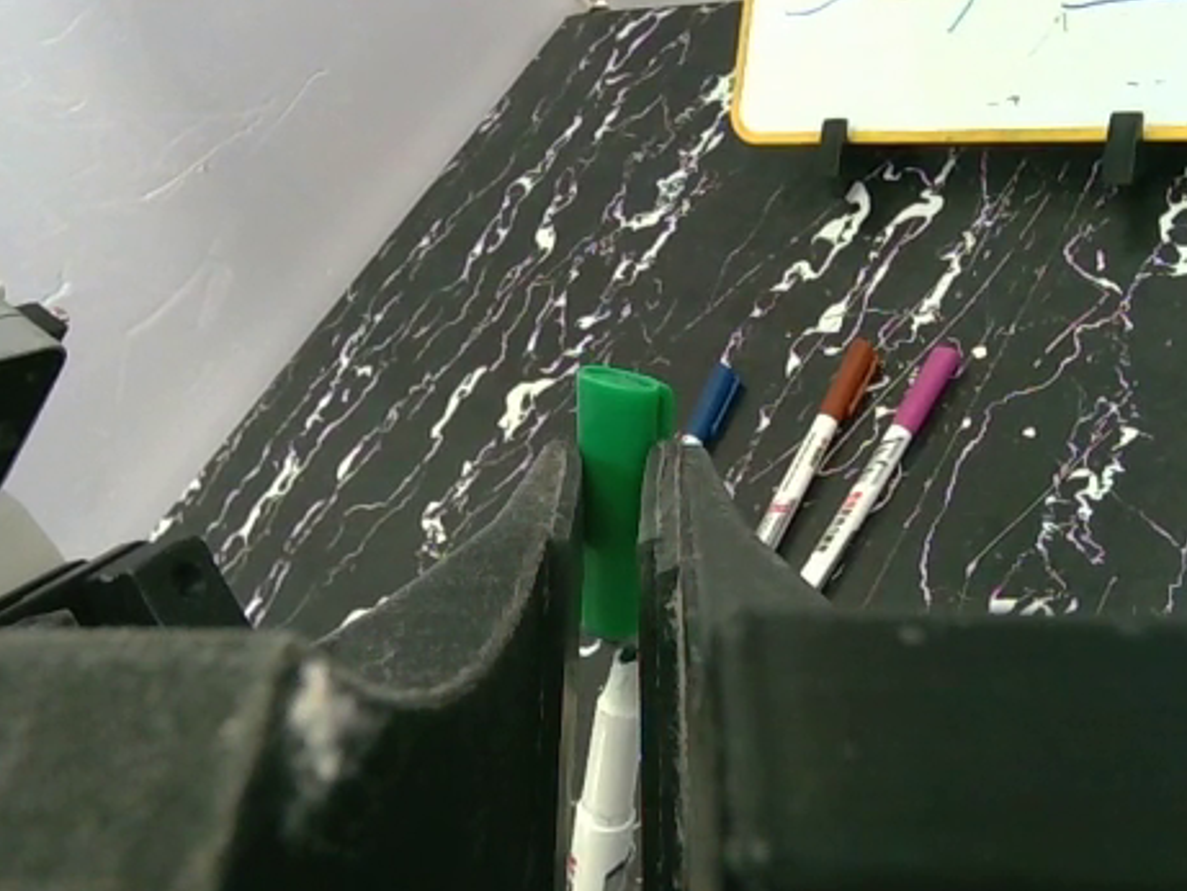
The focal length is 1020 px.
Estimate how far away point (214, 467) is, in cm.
70.2
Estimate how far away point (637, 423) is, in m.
0.143
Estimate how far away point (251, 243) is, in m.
0.736
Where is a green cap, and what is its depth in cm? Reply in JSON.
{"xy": [621, 403], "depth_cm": 14.2}
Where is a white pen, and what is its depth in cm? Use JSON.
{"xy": [606, 815], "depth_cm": 16.2}
